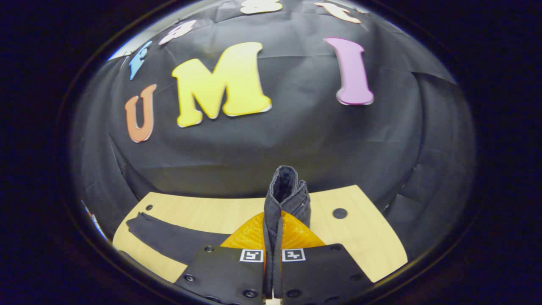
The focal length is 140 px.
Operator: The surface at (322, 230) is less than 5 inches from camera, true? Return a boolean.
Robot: false
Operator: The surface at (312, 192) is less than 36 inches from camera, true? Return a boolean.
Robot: true
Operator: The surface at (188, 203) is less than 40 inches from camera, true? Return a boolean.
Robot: true
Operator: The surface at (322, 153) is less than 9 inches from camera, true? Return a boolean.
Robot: false
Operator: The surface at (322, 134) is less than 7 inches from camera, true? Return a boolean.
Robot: false
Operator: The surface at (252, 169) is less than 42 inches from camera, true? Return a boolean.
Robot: true
